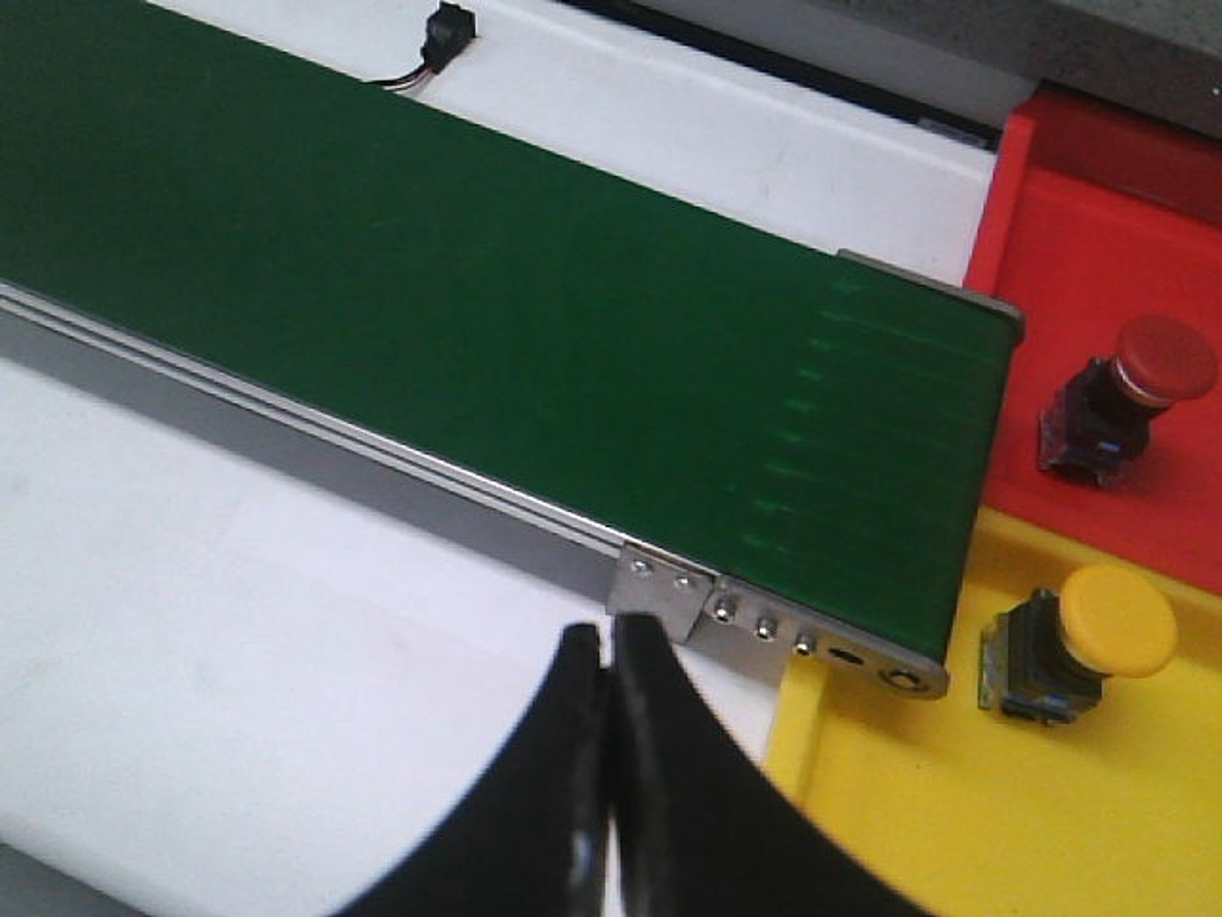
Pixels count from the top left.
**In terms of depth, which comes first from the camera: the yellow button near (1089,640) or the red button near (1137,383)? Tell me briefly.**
The yellow button, it seems.

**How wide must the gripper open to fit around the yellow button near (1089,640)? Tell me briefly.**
3.7 cm wide.

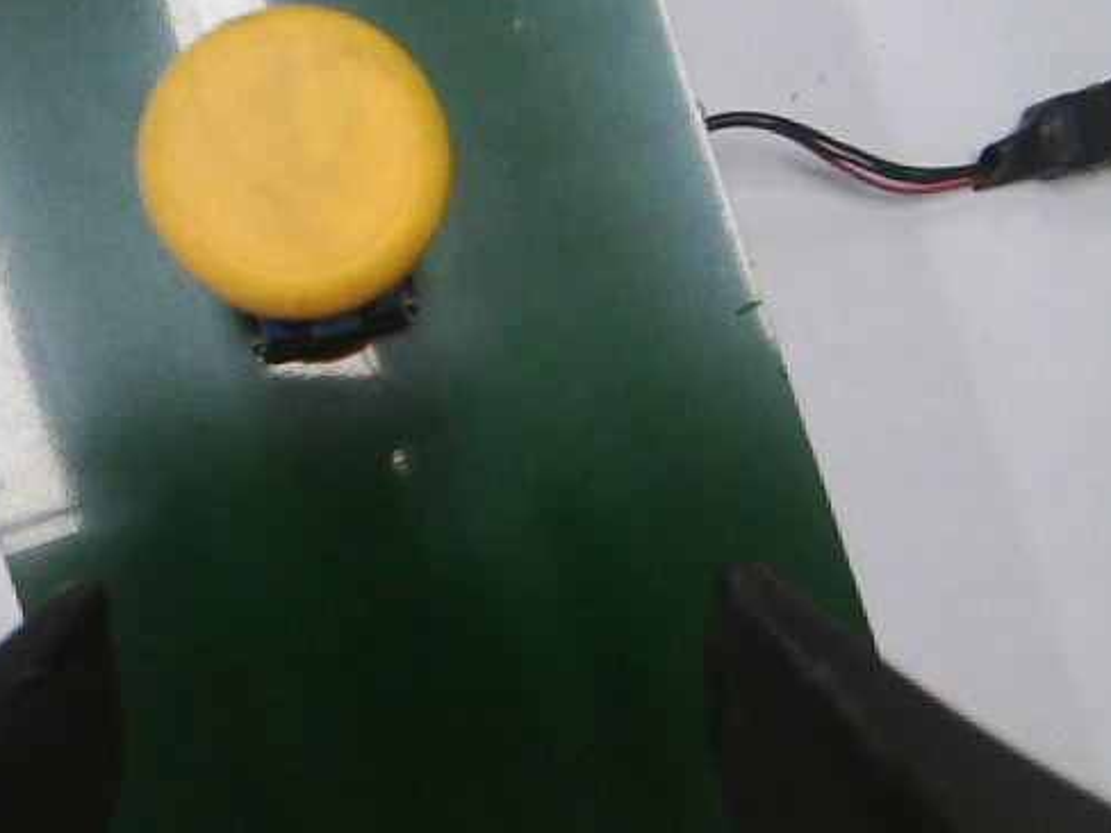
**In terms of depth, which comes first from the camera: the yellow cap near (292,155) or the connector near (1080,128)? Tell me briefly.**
The yellow cap, it seems.

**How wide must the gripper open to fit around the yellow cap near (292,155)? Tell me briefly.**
3.9 cm wide.

